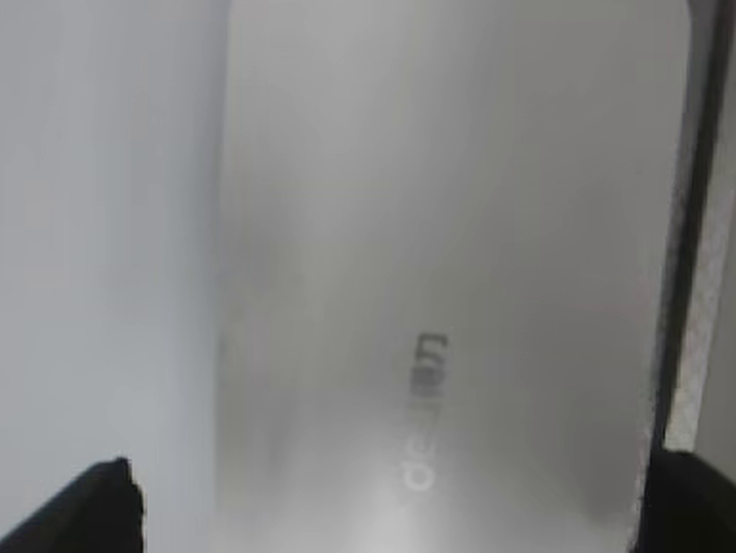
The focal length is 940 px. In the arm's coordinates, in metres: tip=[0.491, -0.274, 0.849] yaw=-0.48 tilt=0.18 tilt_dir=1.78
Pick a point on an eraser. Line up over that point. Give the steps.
Eraser: at (452, 337)
Going straight down, the gripper lands at: (399, 460)
Error right in the picture ~ 0.007 m
Error up in the picture ~ 0.018 m
Picture right, in the arm's axes = (cos(yaw), sin(yaw)) = (cos(-0.48), sin(-0.48)) = (0.887, -0.462)
Picture up, in the arm's axes = (-sin(yaw), cos(yaw)) = (0.462, 0.887)
Move = error right * picture right + error up * picture up = 0.007 * (0.887, -0.462) + 0.018 * (0.462, 0.887) = (0.015, 0.013) m
Target = tip + move = (0.491, -0.274) + (0.015, 0.013) = (0.506, -0.261) m
Length of the move = sqrt(0.015**2 + 0.013**2) = 0.01985 m
Lined up before the move (within 0.02 m)? 0.01985 < 0.02, so yes
